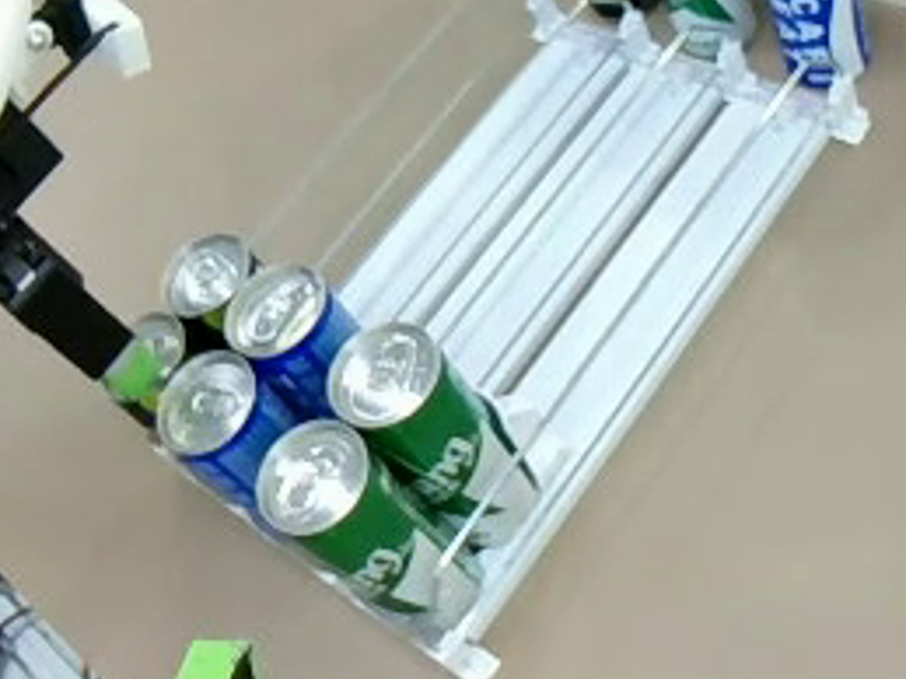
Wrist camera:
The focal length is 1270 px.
Q: Which is at a greater distance from the camera, the rack at [550, 201] or the green can at [397, 386]?
A: The more distant is the rack.
Q: Not the length, the width: how wide is the green can at [397, 386] (metres)?
A: About 0.05 meters across.
Q: I want to know how far the rack at [550, 201] is from the green can at [397, 386]. In metres, please.
A: roughly 0.24 meters
